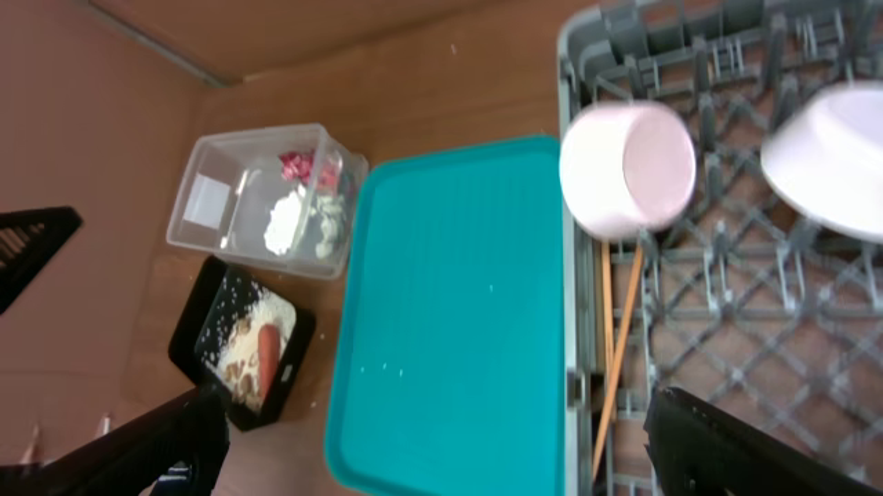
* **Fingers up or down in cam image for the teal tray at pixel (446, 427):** Down
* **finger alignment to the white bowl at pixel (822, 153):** Right: 251 millimeters / up: 6 millimeters
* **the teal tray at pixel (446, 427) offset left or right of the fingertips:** Right: 8 millimeters
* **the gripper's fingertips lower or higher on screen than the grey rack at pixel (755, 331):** Lower
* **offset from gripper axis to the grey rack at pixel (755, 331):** Right: 258 millimeters / down: 143 millimeters
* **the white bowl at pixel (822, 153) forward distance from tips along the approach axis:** 219 millimeters
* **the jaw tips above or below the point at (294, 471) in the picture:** Above
